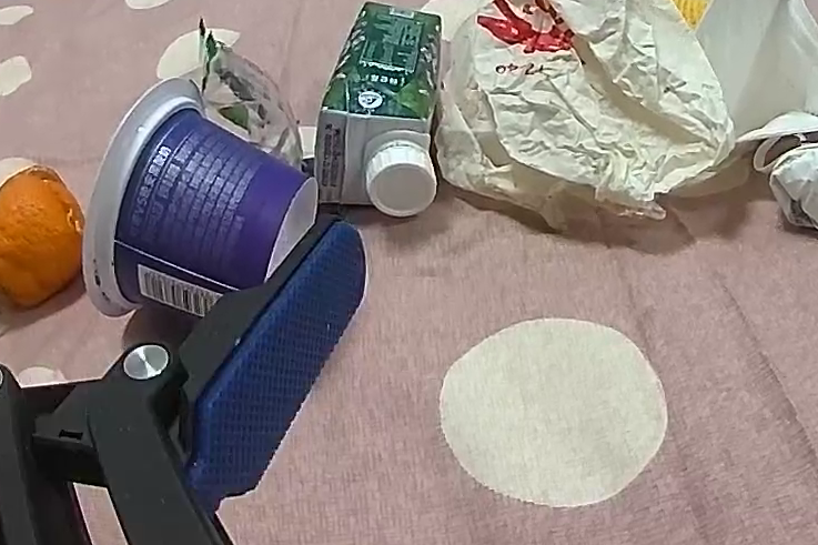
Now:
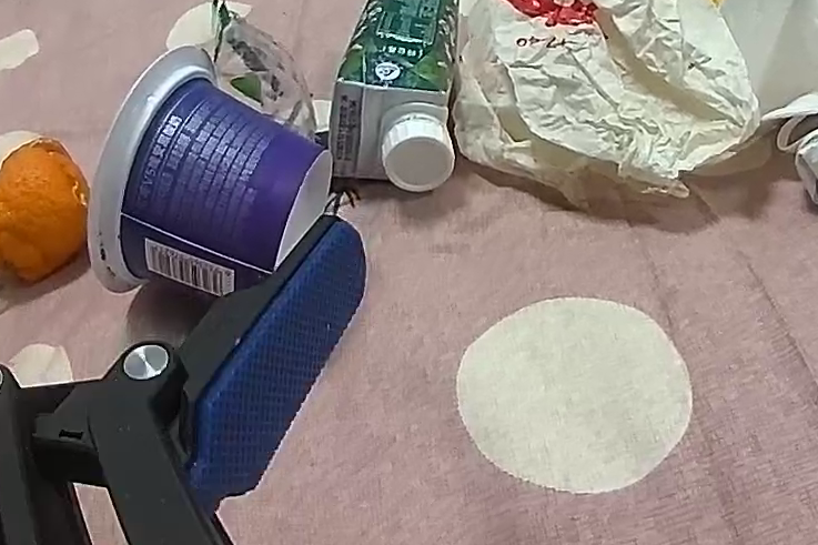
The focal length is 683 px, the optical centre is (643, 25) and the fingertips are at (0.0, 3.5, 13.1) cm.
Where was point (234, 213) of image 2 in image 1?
[223, 240]
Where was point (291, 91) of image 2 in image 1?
[277, 119]
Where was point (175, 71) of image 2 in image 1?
[165, 102]
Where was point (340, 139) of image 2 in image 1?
[325, 166]
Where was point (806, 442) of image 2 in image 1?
[778, 457]
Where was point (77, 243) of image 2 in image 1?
[72, 270]
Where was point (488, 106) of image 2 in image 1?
[470, 132]
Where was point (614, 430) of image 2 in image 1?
[590, 447]
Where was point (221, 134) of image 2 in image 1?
[209, 164]
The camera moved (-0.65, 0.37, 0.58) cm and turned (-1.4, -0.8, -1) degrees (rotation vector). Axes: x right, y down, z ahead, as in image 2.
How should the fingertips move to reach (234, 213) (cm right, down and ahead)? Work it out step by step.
Match in image 1: (223, 240)
Lens distortion: too large to triangulate
Depth by eye ≈ 17.0 cm
Right of the camera ≈ -12.1 cm
Down from the camera ≈ 5.6 cm
Offset = (right, down, depth) - fingertips = (-12.1, 5.6, 17.0) - (0.0, 3.5, 13.1) = (-12.1, 2.1, 3.9) cm
Between the fingers? no
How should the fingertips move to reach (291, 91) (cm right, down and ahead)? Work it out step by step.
Match in image 1: (277, 119)
Lens distortion: too large to triangulate
Depth by eye ≈ 24.5 cm
Right of the camera ≈ -14.0 cm
Down from the camera ≈ 2.6 cm
Offset = (right, down, depth) - fingertips = (-14.0, 2.6, 24.5) - (0.0, 3.5, 13.1) = (-14.0, -0.9, 11.4) cm
Between the fingers? no
